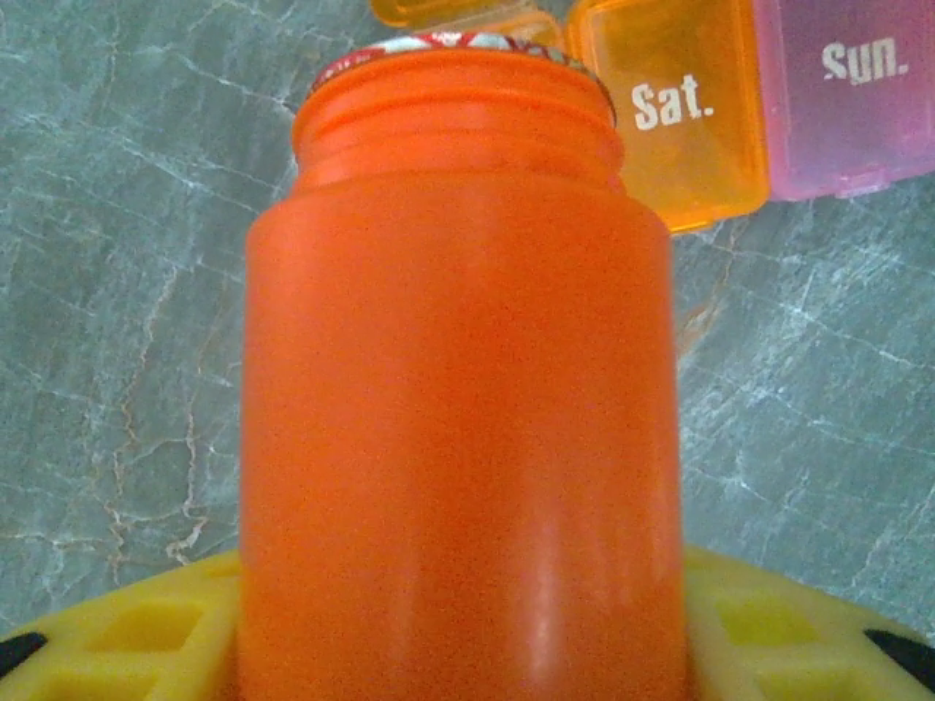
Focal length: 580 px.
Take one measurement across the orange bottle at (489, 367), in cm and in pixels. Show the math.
True size ≈ 4.9 cm
Edge pixels: (244, 367), (675, 367)
Size in the image = 675 - 244 = 431 px
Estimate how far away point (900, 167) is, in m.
0.09
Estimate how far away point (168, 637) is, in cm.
6.9
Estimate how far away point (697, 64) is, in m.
0.09
